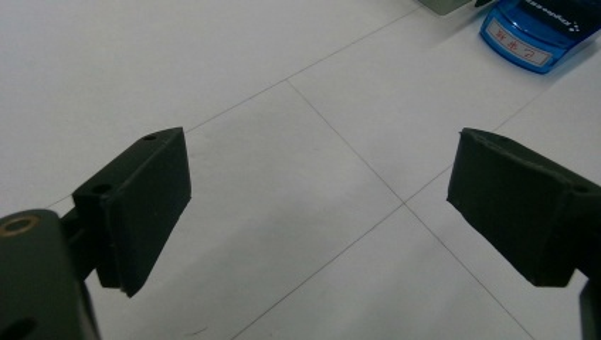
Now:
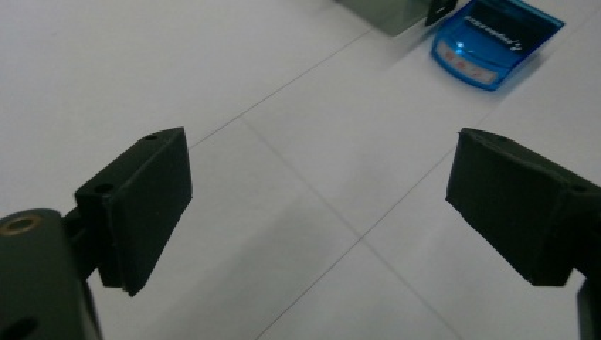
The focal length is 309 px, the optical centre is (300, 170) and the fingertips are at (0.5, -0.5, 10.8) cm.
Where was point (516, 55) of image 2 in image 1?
[574, 36]
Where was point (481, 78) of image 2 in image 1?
[533, 59]
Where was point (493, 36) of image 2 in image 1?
[551, 16]
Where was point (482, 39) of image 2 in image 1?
[538, 19]
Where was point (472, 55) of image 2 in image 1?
[527, 34]
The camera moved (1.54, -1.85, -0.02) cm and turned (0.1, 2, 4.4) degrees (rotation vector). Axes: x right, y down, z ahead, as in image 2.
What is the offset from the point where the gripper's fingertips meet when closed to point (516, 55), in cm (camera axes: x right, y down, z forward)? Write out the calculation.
Match in image 1: (574, 36)
Lens distortion: small
With the camera's turn undone = (574, 36) rotated by (-0.1, -2, -4.4) degrees = (545, 21)
Disparity in y = 21 - 55 = -34 px
Pixels from centre = 21 - 170 = -149 px
Depth = (focal length × move down - pixels from centre × move ahead) / disparity = (309 × (-1.85) - (-149) × (-0.02)) / (-34) = (-571.65 - 2.98) / (-34) = -574.63 / (-34) = 16.9 cm
Right of the camera ≈ 12.0 cm
Down from the camera ≈ -6.3 cm
From the fingertips = (right, down, depth) - fingertips = (12.0, -6.3, 16.9) - (0.5, -0.5, 10.8) = (11.5, -5.8, 6.1) cm
Is that point where the fingertips would close? no
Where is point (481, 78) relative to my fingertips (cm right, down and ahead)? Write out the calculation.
Match in image 1: (533, 59)
Lens distortion: small
With the camera's turn undone = (533, 59) rotated by (-0.1, -2, -4.4) degrees = (508, 46)
Disparity in y = 46 - 78 = -32 px
Pixels from centre = 46 - 170 = -124 px
Depth = (focal length × move down - pixels from centre × move ahead) / disparity = (309 × (-1.85) - (-124) × (-0.02)) / (-32) = (-571.65 - 2.48) / (-32) = -574.13 / (-32) = 17.9 cm
Right of the camera = (x - centre x) × depth / focal length = (481 - 300) × 17.9 / 309 = 10.5 cm
Down from the camera = (y - centre y) × depth / focal length = (78 - 170) × 17.9 / 309 = -5.3 cm
From the fingertips = (right, down, depth) - fingertips = (10.5, -5.3, 17.9) - (0.5, -0.5, 10.8) = (10.0, -4.8, 7.1) cm
Is that point where the fingertips would close? no
